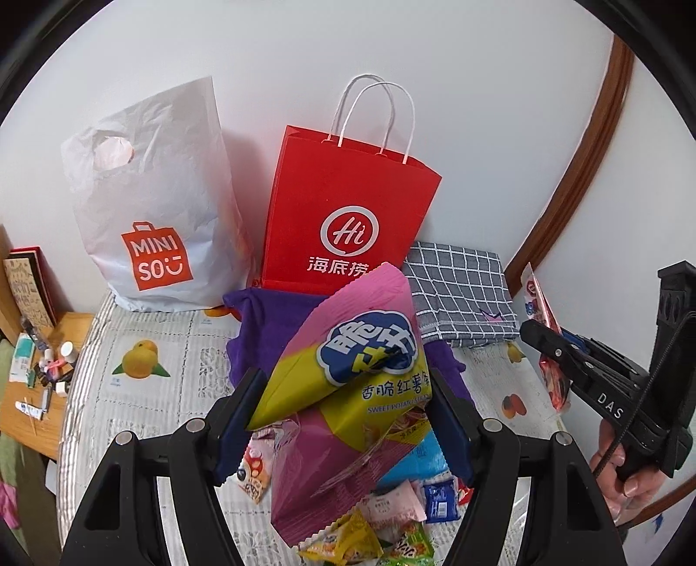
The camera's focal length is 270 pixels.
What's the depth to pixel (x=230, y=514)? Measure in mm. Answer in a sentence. Pixel (x=230, y=514) sits 194mm from the camera.
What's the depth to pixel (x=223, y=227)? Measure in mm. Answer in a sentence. Pixel (x=223, y=227) sits 299mm from the camera.
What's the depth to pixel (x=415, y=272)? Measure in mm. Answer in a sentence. Pixel (x=415, y=272) sits 509mm from the camera.
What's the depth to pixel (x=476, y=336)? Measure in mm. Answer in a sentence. Pixel (x=476, y=336) sits 469mm from the camera.
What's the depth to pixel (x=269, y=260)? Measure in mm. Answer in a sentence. Pixel (x=269, y=260) sits 377mm from the camera.
